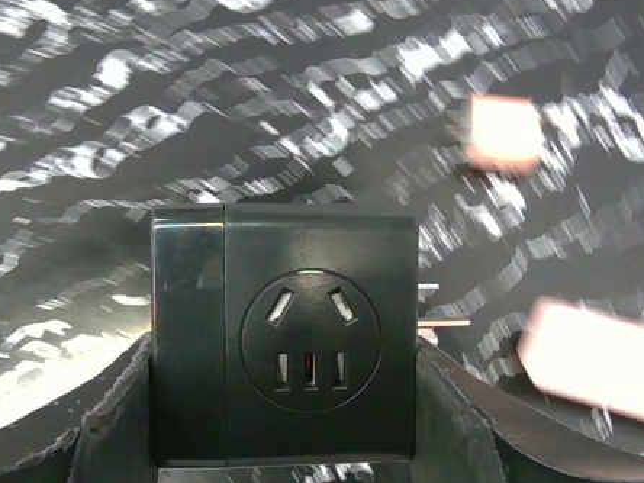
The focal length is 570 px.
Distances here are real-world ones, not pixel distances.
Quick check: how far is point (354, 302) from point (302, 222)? ~2.1 centimeters
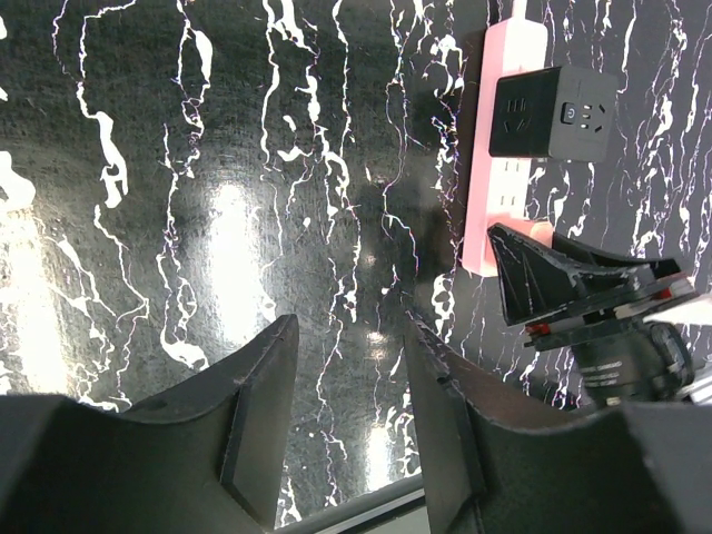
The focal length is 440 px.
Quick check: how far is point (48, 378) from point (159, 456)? ~26.6 centimeters
